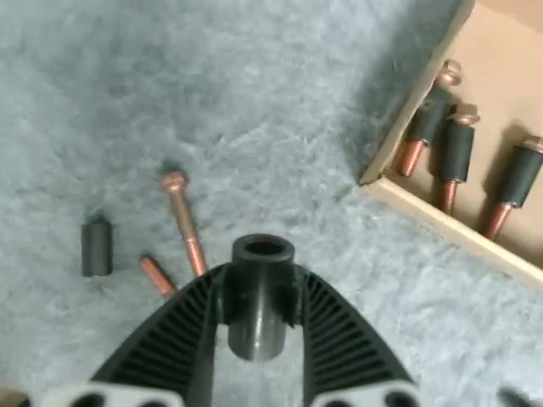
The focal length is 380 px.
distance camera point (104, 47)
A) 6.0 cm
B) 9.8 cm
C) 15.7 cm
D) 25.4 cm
D)
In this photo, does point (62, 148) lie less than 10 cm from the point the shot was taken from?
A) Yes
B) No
B)
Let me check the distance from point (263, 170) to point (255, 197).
1.9 cm
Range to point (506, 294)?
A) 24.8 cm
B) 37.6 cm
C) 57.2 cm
A)
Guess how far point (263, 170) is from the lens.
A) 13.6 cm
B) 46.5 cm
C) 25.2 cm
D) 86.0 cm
C)
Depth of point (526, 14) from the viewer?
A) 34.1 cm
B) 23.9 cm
B)
